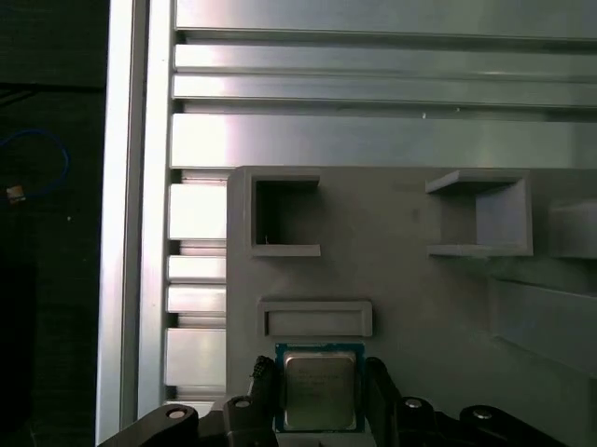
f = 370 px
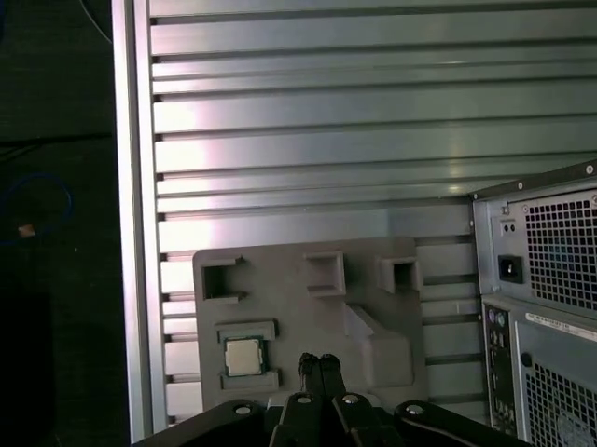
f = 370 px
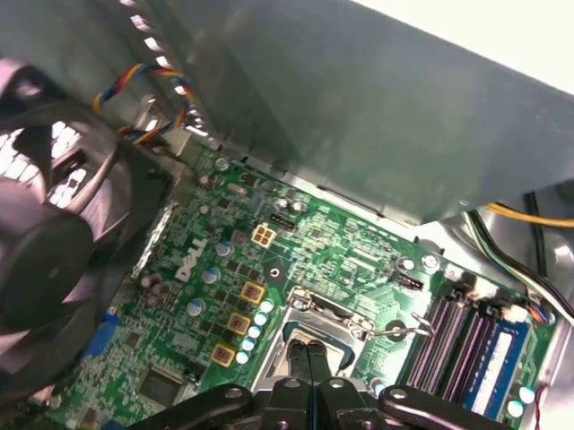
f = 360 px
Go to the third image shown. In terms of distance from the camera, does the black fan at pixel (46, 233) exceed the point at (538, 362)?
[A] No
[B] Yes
[A]
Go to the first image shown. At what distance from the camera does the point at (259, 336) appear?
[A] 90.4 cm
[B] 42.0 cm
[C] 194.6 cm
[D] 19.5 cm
[D]
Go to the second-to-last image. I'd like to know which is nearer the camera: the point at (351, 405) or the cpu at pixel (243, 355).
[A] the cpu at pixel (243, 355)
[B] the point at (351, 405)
[B]
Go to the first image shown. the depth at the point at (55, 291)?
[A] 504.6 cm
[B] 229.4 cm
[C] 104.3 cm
[C]
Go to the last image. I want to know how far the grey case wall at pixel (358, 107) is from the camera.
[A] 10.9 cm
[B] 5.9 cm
[A]
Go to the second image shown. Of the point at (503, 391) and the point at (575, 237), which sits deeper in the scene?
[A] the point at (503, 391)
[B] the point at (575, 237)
[A]
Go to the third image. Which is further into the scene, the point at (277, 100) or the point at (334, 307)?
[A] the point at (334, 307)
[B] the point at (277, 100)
[A]
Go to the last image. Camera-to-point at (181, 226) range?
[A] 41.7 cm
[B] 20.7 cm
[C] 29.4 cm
[B]
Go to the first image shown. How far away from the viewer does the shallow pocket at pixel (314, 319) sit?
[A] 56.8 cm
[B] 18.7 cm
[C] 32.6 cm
[B]
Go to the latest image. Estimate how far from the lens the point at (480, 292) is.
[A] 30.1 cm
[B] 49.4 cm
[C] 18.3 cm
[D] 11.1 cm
[C]
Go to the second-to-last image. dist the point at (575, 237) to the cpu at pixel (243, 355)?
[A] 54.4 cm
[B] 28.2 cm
[B]
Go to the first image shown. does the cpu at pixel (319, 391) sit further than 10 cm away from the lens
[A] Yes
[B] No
[A]
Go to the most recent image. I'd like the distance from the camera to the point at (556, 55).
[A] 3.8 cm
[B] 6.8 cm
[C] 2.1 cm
[B]
